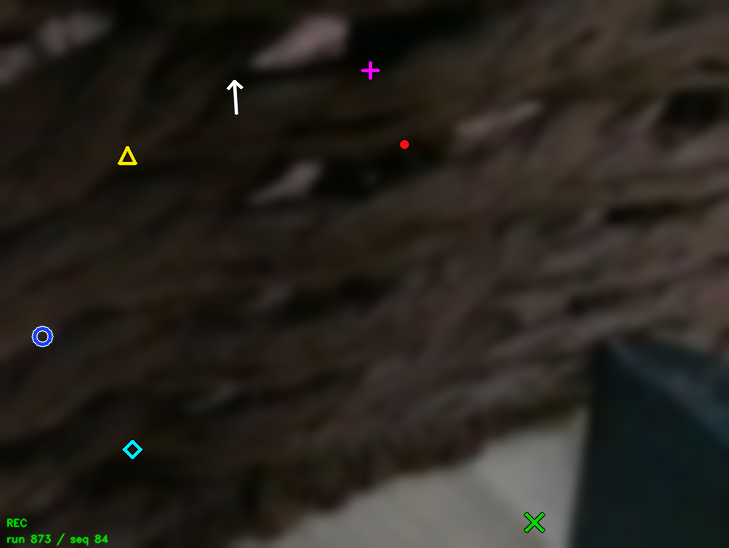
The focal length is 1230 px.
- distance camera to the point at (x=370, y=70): 65 millimeters.
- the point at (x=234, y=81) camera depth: 62 millimeters.
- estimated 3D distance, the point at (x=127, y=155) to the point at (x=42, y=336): 12 millimeters.
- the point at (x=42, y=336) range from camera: 65 millimeters.
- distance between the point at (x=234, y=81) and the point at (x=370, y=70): 7 millimeters.
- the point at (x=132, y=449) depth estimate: 78 millimeters.
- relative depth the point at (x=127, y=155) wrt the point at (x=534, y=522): -37 millimeters.
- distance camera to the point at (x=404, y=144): 72 millimeters.
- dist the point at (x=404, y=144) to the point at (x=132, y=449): 26 millimeters.
